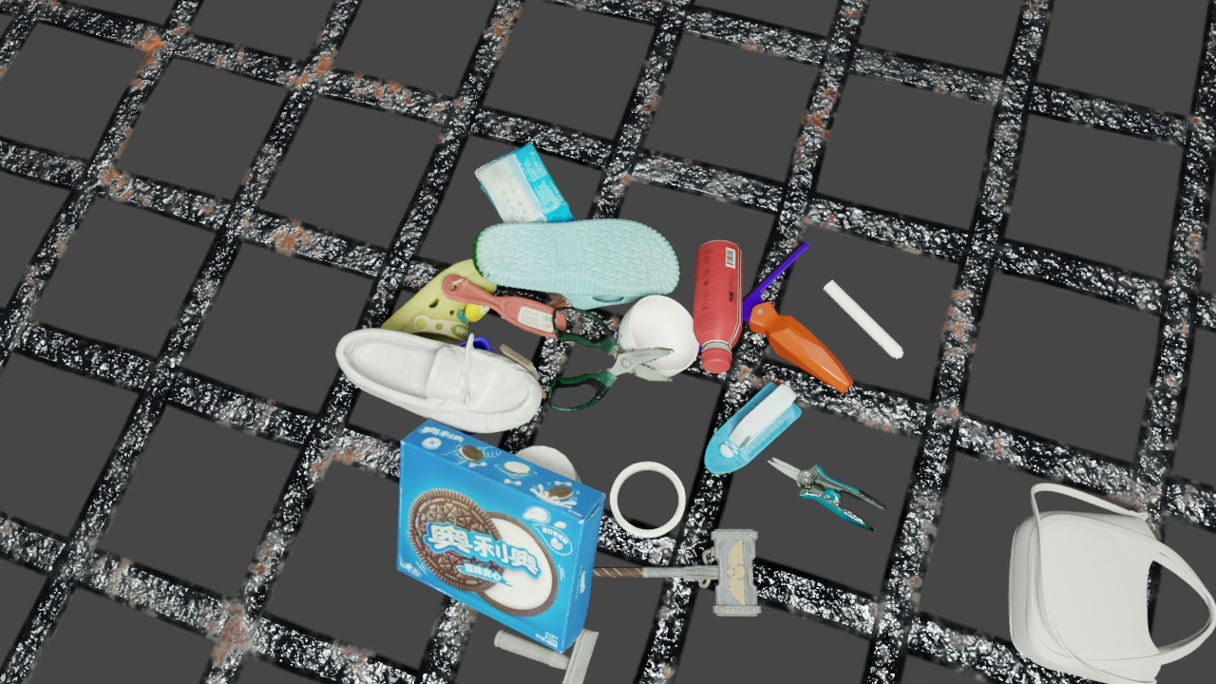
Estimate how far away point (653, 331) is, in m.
1.08
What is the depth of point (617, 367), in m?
1.07
